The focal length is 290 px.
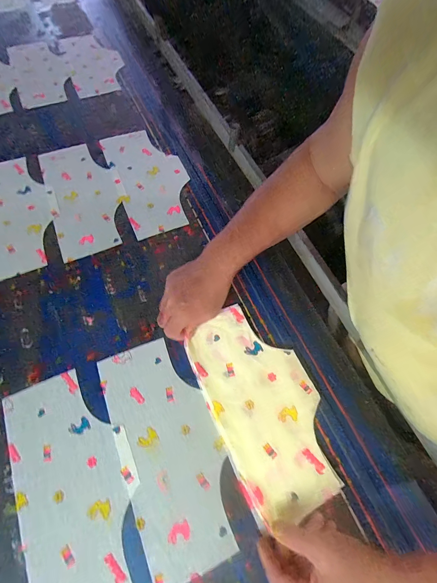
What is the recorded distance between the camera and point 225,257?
1.423ft

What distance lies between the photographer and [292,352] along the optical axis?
1.565 feet

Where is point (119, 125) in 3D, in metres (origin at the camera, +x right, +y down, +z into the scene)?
(-0.300, -0.503, 0.889)

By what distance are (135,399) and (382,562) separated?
357 millimetres

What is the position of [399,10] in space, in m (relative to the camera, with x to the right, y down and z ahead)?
(0.128, -0.200, 0.208)

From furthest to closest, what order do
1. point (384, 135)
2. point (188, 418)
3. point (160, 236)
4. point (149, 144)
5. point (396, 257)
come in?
point (149, 144) > point (160, 236) > point (188, 418) > point (396, 257) > point (384, 135)

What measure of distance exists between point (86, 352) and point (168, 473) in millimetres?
224

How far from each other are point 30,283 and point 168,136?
45.0cm

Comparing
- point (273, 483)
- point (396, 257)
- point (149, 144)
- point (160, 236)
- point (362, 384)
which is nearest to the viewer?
point (396, 257)

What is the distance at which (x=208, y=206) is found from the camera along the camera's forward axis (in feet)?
2.06

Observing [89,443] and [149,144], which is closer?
[89,443]

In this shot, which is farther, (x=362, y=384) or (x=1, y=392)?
(x=362, y=384)

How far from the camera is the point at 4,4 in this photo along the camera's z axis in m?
1.04

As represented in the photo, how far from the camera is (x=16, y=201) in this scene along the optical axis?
0.62 metres

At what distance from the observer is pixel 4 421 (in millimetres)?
434

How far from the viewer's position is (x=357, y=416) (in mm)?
499

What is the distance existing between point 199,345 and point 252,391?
10.9 centimetres

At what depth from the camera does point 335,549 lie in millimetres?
332

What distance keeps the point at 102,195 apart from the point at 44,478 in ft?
1.68

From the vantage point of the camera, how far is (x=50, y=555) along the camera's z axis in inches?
14.48

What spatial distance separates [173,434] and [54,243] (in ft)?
1.37

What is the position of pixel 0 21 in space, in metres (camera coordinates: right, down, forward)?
(-0.653, -0.808, 0.876)

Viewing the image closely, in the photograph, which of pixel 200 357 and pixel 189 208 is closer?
pixel 200 357
